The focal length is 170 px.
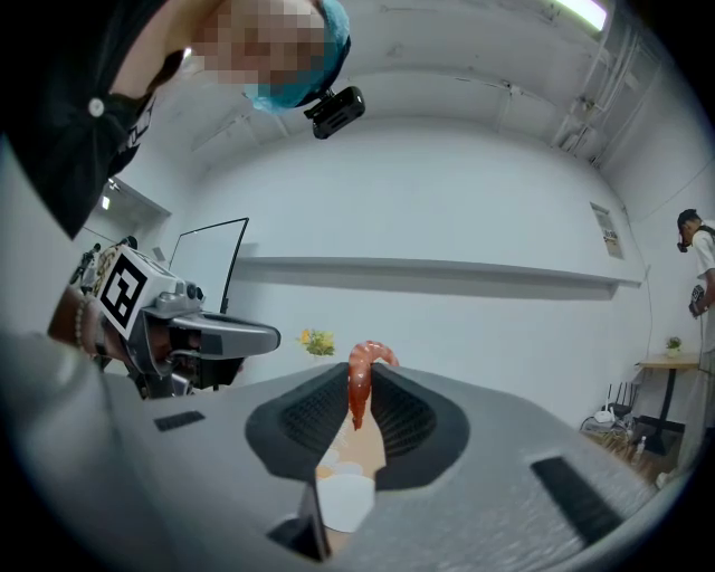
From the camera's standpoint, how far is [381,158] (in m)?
1.129

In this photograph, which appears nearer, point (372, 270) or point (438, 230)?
point (438, 230)

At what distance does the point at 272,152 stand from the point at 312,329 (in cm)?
196.8

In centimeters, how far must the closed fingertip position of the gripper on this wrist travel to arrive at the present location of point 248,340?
10.4

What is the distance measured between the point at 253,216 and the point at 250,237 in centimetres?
22.4

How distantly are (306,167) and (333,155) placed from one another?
254 millimetres

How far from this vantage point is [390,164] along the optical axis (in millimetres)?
1093

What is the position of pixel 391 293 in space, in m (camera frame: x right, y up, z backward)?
(0.203, -0.060, -1.014)

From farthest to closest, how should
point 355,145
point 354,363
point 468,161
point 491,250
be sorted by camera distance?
point 355,145
point 468,161
point 491,250
point 354,363

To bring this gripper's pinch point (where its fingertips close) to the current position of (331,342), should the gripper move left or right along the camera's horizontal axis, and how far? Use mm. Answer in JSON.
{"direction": "left", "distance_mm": 123}

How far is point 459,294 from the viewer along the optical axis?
92.3 cm

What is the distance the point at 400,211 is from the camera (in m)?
0.973

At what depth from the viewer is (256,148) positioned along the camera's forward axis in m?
1.660

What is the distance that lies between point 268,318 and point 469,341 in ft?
4.447

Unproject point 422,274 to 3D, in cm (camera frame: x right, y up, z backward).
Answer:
(39.9, 5.7, -100.2)

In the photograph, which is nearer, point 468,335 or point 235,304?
point 468,335

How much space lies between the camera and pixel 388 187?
3.415 ft

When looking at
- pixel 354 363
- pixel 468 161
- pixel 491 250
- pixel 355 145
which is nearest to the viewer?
pixel 354 363

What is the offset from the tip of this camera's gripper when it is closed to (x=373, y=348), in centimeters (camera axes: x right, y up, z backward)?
(1.8, 0.6, -1.0)

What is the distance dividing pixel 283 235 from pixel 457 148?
5.067 feet

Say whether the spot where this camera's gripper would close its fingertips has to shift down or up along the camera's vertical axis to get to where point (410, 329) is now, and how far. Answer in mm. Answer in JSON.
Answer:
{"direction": "down", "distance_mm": 213}

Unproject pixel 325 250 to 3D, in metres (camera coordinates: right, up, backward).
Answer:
(-0.199, 0.199, -1.003)

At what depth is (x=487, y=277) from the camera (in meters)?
0.904

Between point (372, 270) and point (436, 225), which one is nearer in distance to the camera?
point (436, 225)

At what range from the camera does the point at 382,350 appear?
4.61 inches

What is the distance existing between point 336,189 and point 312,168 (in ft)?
1.349

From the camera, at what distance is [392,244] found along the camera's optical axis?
0.928 metres
